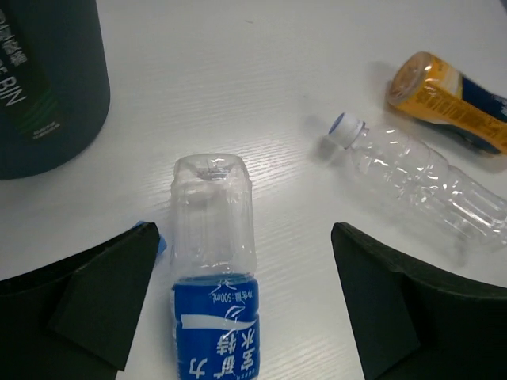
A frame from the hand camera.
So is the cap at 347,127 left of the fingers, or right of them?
Right.
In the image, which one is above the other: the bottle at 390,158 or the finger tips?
The bottle at 390,158.
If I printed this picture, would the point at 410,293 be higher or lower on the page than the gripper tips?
Lower.
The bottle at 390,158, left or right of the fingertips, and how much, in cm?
Right: 14.9 cm.
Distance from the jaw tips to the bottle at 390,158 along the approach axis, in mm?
About 154 mm.
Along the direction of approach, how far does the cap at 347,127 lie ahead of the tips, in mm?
About 155 mm.
